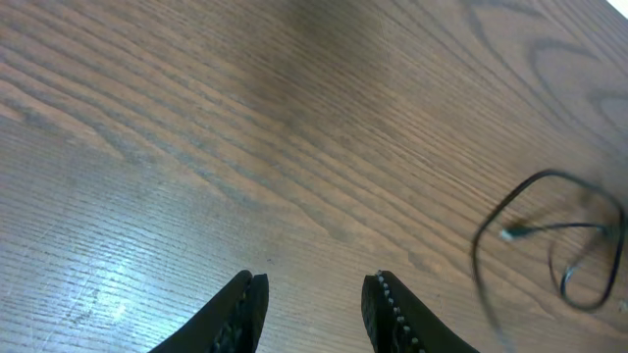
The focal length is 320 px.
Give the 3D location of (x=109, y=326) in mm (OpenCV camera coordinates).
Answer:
(-143, 103, 218)

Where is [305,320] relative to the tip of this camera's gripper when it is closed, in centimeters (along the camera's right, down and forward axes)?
(-0.8, 8.4, 16.6)

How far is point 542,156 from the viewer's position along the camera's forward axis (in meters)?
0.333

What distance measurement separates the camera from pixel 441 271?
11.82 inches

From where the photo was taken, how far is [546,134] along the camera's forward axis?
33.3cm

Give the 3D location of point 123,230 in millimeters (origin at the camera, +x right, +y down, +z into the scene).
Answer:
(-133, 37, 218)

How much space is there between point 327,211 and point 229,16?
16.6cm

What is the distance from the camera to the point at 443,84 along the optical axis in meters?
0.291

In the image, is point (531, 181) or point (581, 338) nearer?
point (531, 181)

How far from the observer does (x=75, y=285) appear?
0.210 metres

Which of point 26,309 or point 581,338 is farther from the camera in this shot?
point 581,338

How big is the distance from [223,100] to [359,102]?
0.361 feet

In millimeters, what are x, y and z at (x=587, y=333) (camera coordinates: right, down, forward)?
(314, 182, 367)

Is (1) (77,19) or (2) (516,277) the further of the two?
(2) (516,277)

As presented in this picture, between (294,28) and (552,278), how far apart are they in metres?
0.371

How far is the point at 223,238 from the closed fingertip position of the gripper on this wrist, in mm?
159

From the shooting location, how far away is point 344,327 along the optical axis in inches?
10.72

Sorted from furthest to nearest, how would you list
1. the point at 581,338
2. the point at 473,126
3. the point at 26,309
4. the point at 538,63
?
the point at 581,338 > the point at 538,63 > the point at 473,126 > the point at 26,309

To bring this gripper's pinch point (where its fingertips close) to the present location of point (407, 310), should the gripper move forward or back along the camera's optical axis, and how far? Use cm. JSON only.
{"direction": "back", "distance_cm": 2.5}

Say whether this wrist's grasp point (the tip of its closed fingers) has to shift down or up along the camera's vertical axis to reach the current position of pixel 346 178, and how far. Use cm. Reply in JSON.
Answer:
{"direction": "up", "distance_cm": 3.2}

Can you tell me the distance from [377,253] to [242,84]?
178 millimetres

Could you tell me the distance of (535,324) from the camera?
1.118 feet

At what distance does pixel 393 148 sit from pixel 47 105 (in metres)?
0.253

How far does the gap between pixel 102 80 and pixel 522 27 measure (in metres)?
0.376

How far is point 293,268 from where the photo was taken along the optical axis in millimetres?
256

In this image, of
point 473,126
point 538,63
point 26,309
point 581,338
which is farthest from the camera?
point 581,338

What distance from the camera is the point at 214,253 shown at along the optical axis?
0.777 ft
